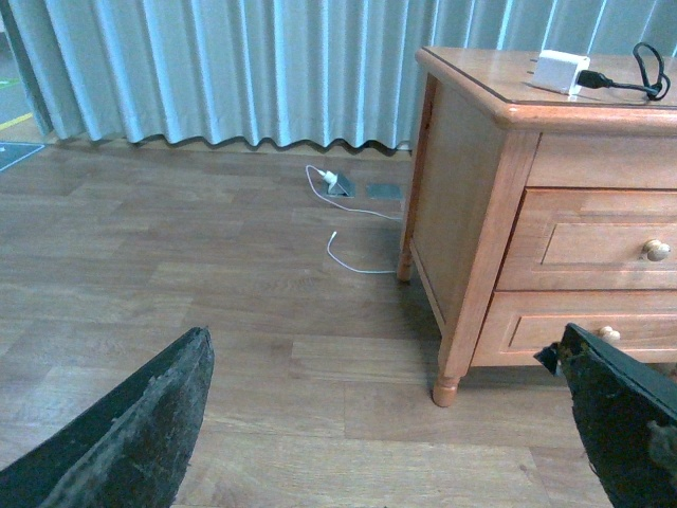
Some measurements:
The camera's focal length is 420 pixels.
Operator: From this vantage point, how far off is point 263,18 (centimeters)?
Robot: Approx. 146.3 centimeters
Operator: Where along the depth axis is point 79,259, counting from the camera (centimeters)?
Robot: Approx. 105.9 centimeters
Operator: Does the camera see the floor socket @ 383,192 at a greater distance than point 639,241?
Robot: Yep
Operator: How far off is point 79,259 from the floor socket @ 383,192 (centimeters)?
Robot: Approx. 93.1 centimeters
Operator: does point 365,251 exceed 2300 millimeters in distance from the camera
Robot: Nope
